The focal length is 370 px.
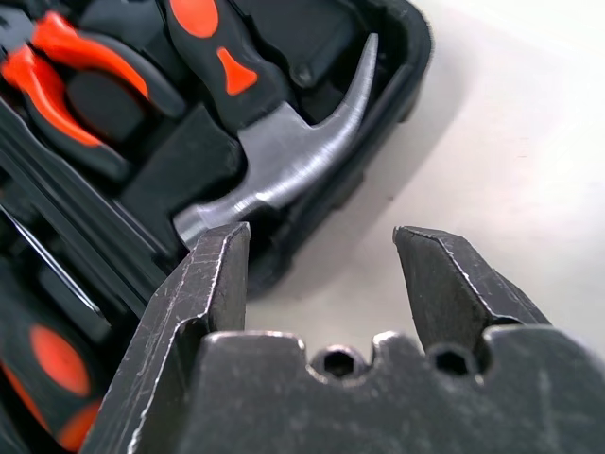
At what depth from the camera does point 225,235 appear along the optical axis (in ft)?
0.33

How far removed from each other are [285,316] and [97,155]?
95 millimetres

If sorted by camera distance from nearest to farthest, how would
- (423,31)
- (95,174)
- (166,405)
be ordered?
1. (166,405)
2. (423,31)
3. (95,174)

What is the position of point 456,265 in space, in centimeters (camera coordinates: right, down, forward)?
(3.2, 0.8, 7.5)

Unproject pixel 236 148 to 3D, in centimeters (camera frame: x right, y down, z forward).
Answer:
(-2.2, -2.7, 13.2)

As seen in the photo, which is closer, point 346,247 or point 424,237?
point 424,237

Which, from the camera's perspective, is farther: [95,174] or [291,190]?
[95,174]

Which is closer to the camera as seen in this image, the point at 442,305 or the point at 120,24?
the point at 442,305

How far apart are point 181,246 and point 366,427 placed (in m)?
0.10

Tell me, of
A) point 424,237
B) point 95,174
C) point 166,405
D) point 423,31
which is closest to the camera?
point 166,405

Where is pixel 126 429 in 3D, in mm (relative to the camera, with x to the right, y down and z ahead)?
(-26, 31, 57)

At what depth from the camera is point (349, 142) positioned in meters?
0.12

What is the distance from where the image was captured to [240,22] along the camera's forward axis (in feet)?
0.44

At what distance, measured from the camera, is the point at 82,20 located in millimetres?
158

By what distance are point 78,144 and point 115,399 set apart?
0.12m

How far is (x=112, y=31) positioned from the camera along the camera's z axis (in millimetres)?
152

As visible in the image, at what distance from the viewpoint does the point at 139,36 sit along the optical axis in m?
0.15

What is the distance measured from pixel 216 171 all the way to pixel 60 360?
0.313 feet

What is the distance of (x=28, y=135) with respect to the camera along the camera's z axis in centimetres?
15.8

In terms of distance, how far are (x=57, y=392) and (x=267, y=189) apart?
0.11 meters

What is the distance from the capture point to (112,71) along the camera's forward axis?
0.15 m

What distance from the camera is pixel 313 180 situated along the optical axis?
0.12 metres
